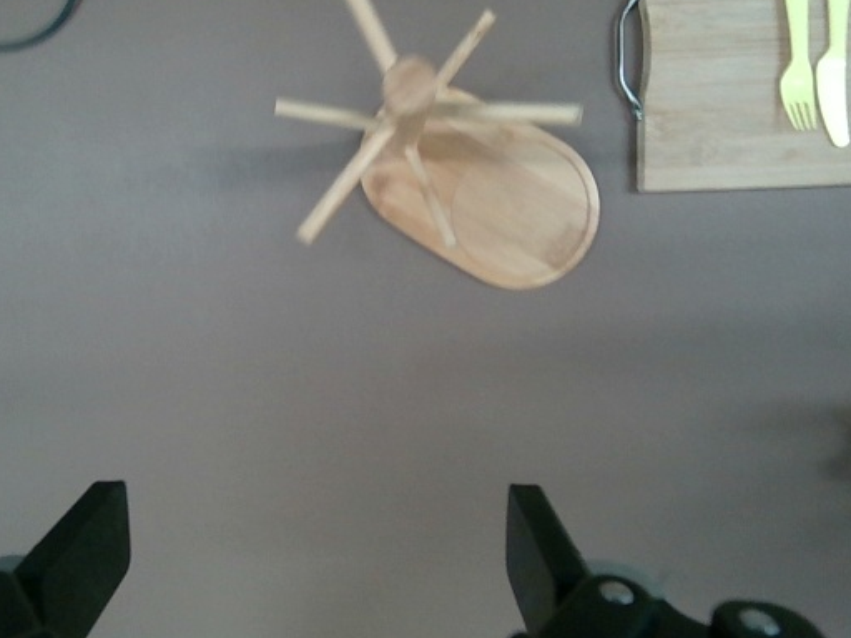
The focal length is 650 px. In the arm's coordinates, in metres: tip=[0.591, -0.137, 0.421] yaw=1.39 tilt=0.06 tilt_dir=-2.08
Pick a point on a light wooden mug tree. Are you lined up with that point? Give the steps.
Light wooden mug tree: pixel (464, 171)
Where the gripper would land: (374, 314)
Gap right in the picture ≈ 0.081 m
Gap up in the picture ≈ 0.126 m
Picture right, in the arm's axes = (cos(yaw), sin(yaw)) = (cos(1.39), sin(1.39)) = (0.180, 0.984)
Picture up, in the arm's axes = (-sin(yaw), cos(yaw)) = (-0.984, 0.180)
Move = gap right × picture right + gap up × picture up = 0.081 × (0.180, 0.984) + 0.126 × (-0.984, 0.180) = (-0.109, 0.102) m
Goal = tip + move = (0.591, -0.137) + (-0.109, 0.102) = (0.482, -0.035) m
Distance to move = √((-0.109)² + 0.102²) = 0.149 m
Lined up (within 0.02 m)? 0.149 ≥ 0.02, so no
